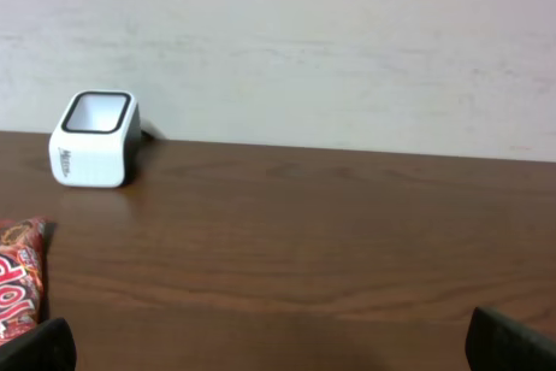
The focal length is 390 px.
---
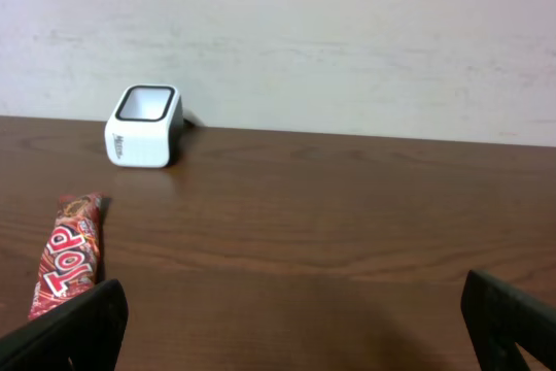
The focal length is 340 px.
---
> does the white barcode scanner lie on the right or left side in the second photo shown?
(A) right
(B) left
B
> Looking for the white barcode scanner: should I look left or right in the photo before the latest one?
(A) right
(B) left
B
